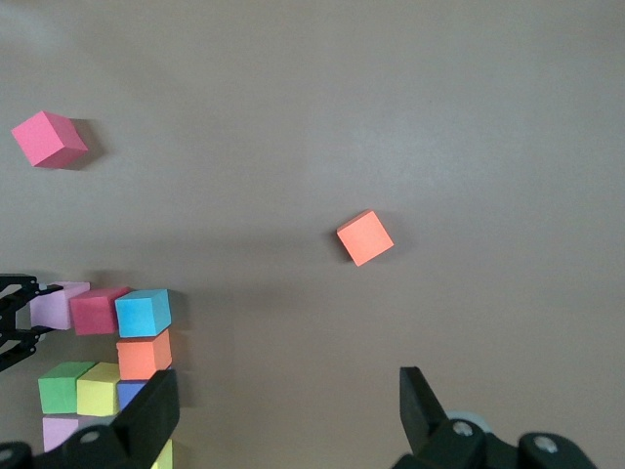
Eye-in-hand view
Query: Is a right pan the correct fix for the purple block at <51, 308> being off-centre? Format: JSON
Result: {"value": "no"}
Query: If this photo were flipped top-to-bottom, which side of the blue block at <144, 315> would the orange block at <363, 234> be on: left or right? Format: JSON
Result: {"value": "right"}
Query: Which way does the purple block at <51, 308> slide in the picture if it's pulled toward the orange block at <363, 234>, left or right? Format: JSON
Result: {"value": "right"}
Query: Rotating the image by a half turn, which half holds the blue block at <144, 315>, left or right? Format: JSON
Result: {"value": "right"}
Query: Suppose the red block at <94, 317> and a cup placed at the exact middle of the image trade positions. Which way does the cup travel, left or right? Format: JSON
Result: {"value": "left"}
